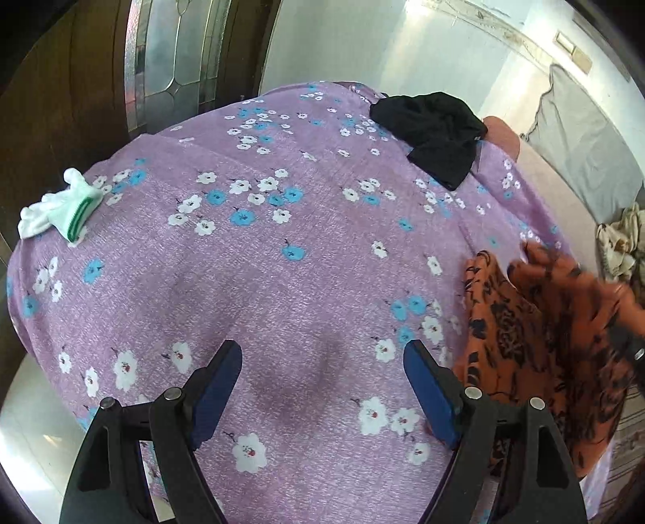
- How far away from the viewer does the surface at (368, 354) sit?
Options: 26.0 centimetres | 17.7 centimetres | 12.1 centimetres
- 17.7 centimetres
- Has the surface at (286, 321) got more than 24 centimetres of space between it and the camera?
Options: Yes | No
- No
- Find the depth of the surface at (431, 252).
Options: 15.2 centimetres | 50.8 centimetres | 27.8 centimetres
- 27.8 centimetres
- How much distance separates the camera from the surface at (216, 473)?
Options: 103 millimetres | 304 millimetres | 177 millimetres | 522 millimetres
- 103 millimetres
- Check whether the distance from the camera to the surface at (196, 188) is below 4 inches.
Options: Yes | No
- No
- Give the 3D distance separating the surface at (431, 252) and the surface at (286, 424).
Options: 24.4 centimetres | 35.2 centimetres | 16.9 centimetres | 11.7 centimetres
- 24.4 centimetres
